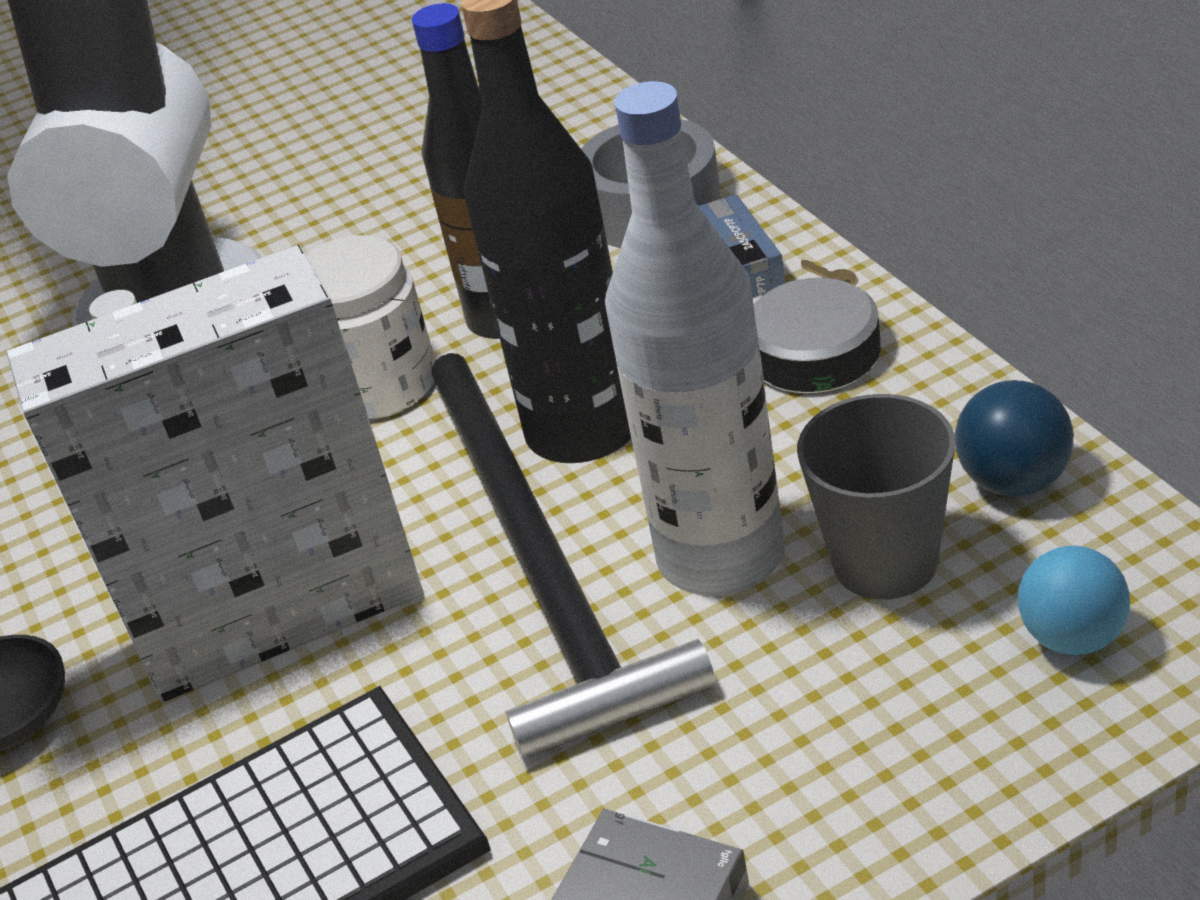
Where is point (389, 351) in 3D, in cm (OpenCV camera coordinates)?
(-13.6, -6.3, 116.9)

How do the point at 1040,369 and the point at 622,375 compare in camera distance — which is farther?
the point at 1040,369

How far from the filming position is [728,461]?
38.12 inches

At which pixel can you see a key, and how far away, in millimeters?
(834, 274), 1238 millimeters

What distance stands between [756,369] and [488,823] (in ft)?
0.898

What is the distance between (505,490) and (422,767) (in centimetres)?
20.3

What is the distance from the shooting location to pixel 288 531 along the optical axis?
39.47 inches

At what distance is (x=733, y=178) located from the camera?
1356 mm

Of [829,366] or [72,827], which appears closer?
[72,827]

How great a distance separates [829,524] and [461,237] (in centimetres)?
35.8

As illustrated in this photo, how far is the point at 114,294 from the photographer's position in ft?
3.899

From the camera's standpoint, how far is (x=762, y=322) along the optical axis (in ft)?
3.801

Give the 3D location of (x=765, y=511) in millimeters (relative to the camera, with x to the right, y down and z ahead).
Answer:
(92, 34, 1008)

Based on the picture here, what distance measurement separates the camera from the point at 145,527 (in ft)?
3.161

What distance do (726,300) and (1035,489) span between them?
236 millimetres

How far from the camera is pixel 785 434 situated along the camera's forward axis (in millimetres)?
1126

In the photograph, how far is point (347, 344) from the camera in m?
1.157

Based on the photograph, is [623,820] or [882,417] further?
[882,417]
